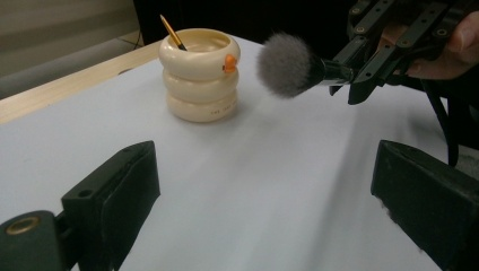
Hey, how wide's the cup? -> 0.094 m.
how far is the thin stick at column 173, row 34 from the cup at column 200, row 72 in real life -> 0.072 m.
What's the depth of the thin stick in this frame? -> 0.306 m.
